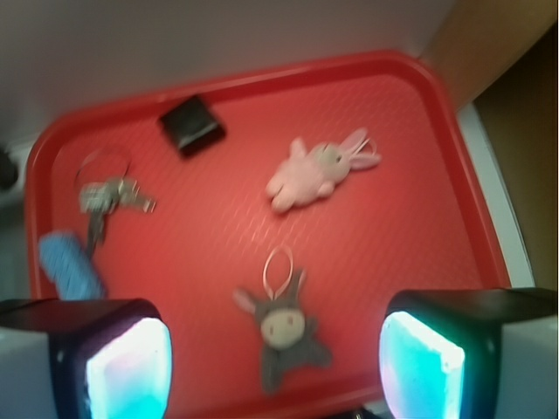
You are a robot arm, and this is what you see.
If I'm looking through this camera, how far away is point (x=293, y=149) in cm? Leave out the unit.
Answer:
24.7
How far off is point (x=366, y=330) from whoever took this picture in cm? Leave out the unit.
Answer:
23.7
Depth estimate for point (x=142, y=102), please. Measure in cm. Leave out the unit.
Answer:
26.5
